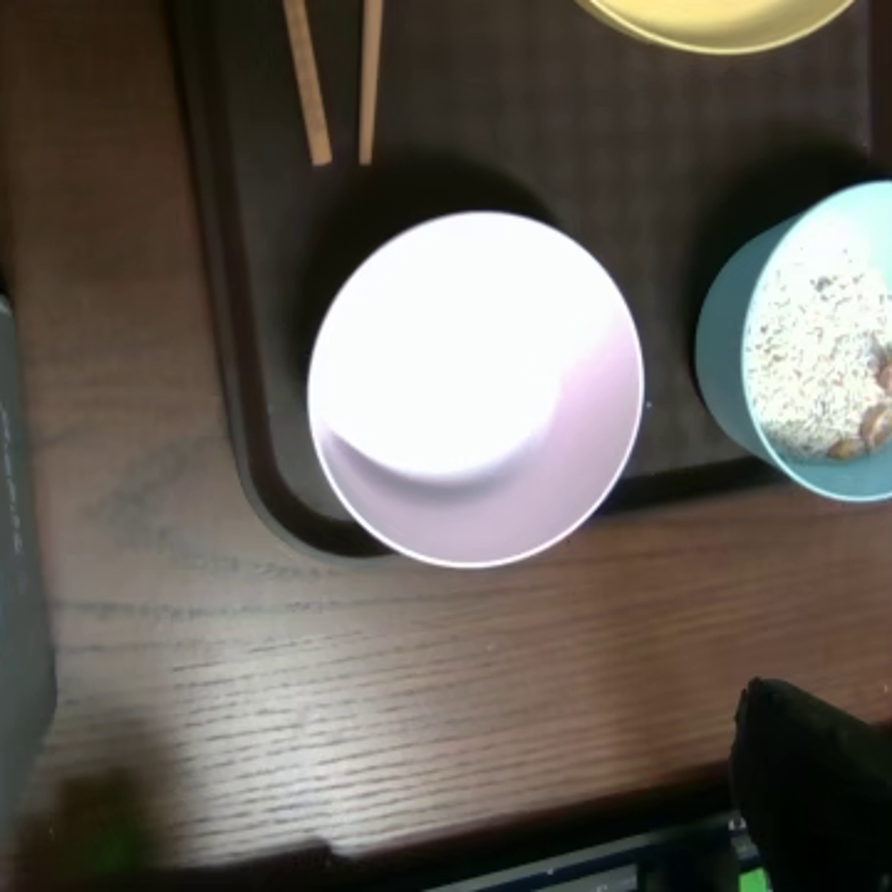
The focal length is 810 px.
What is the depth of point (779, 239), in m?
0.30
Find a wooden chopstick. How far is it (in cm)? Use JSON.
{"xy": [367, 75], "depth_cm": 29.4}
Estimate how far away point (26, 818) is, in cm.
30.9
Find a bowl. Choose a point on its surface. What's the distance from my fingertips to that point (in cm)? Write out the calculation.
Where the fingertips would meet: at (328, 731), depth ≈ 9.5 cm
Bowl: at (476, 382), depth ≈ 31.3 cm
Ahead = object depth - fingertip depth = 31.3 - 9.5 = 21.8 cm
Right of the fingertips ≈ 5.5 cm
Down from the fingertips ≈ -5.9 cm
Distance = √(ahead² + right² + down²) = √(21.8² + 5.5² + (-5.9)²) = 23.2 cm
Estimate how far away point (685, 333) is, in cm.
33.4
